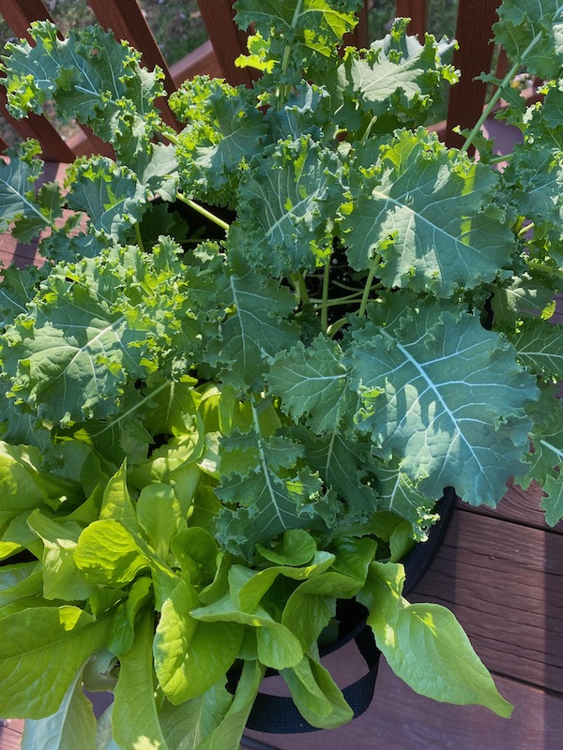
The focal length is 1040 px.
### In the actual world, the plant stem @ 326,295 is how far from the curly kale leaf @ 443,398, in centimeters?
Approx. 23.4 centimeters.

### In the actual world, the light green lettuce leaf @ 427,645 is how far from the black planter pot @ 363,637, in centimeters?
Approx. 11.4 centimeters.

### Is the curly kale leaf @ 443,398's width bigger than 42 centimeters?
No.

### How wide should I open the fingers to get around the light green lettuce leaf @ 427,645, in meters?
Approx. 0.073 meters.

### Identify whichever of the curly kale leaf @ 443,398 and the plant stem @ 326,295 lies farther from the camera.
The plant stem.

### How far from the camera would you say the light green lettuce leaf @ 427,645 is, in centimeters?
Approx. 93.2 centimeters.

